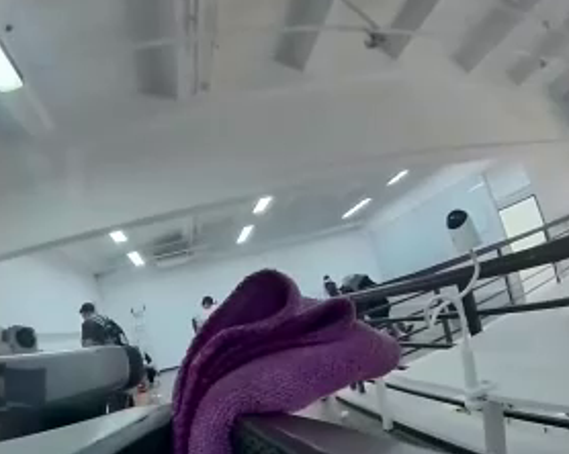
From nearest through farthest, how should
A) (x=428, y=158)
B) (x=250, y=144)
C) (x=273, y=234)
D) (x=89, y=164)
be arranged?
(x=89, y=164), (x=250, y=144), (x=428, y=158), (x=273, y=234)

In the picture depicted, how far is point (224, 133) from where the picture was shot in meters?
3.26

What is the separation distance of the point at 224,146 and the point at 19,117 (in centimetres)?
204.6

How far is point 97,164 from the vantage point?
8.997ft

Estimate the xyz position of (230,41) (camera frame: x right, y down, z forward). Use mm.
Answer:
(-471, -1905, 2935)

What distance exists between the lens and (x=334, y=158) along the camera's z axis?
11.959ft

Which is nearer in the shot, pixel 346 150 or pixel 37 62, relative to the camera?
pixel 37 62

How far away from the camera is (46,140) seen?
2593mm

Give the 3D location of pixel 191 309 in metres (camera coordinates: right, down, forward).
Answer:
(-1.928, 1.757, 6.155)

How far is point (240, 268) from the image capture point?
672.9cm

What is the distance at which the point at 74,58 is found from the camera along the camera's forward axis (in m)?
2.12

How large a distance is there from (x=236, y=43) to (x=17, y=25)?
206.3 centimetres

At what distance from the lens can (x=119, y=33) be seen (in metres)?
2.17

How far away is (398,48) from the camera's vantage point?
4029 mm

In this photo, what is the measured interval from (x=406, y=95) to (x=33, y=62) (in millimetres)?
4431

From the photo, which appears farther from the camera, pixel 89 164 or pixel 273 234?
pixel 273 234

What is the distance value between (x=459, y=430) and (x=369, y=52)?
425.6cm

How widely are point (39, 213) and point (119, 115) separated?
134.6 centimetres

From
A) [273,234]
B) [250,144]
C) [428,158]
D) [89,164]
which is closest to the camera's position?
[89,164]

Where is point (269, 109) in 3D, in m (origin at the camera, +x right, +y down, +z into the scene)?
(-0.141, -1.352, 3.512)

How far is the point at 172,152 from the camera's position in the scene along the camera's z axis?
9.961 feet

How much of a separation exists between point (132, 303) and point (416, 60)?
6.66 metres

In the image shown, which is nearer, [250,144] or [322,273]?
[250,144]
